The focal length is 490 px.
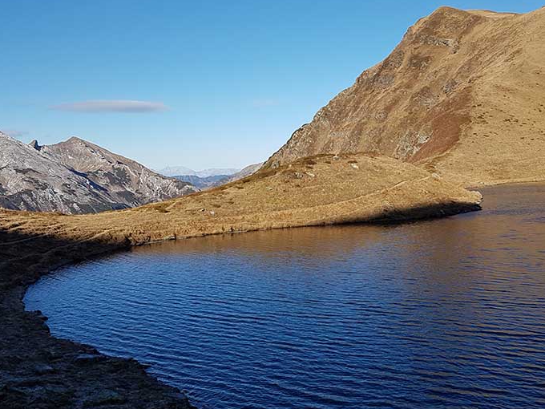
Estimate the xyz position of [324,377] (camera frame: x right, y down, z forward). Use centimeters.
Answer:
(228, 762, 2175)

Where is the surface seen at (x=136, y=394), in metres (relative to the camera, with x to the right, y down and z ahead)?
(-5.52, 7.72, 20.25)

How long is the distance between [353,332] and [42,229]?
53.3 m

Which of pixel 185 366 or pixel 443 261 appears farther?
pixel 443 261

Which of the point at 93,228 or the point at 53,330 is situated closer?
the point at 53,330

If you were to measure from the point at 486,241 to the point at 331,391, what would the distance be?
40756mm

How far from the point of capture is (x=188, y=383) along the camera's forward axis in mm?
22248

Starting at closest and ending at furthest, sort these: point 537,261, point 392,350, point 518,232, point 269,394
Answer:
point 269,394 < point 392,350 < point 537,261 < point 518,232

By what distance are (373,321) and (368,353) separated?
199 inches

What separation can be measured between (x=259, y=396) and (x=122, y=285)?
93.1 feet

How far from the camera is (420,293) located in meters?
34.7

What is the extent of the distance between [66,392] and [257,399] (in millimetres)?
7558

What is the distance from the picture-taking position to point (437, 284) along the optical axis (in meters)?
37.2

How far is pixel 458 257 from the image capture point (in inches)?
1846

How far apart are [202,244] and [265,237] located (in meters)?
9.17

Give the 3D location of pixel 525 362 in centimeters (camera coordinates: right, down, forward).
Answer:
(1123, 700, 2175)

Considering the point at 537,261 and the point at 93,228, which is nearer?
the point at 537,261

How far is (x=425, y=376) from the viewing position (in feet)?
68.9

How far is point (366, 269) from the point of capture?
146 ft

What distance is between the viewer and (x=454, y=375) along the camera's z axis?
823 inches

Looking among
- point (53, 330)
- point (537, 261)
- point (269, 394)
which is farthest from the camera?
point (537, 261)

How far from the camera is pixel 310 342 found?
1038 inches

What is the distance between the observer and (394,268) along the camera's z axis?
145 feet
